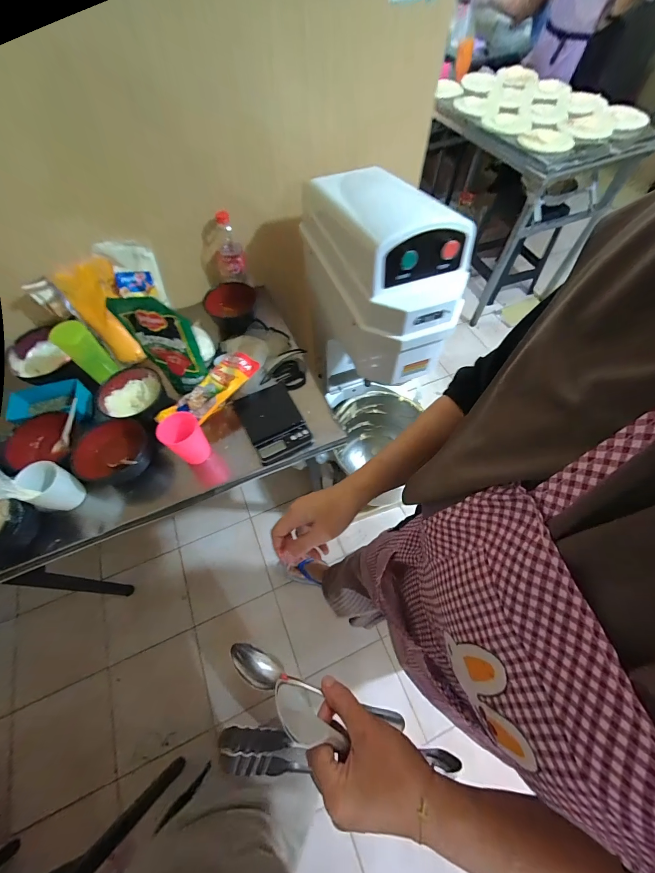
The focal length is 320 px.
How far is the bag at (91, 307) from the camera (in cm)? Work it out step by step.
Edge pixels: (72, 264), (144, 359)
Physical size ≈ 30.4 cm
Size in the image = √((144 − 72)² + (359 − 264)²) = 119 px
Distance from the camera = focal length × physical size ÷ size in the image = 320 × 30.4 ÷ 119 = 81.7 cm
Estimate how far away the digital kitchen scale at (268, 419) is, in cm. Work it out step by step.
Edge pixels: (256, 391), (290, 455)
Physical size ≈ 16.9 cm
Size in the image = √((290 − 256)² + (455 − 391)²) = 72 px
Distance from the camera = focal length × physical size ÷ size in the image = 320 × 16.9 ÷ 72 = 75.1 cm
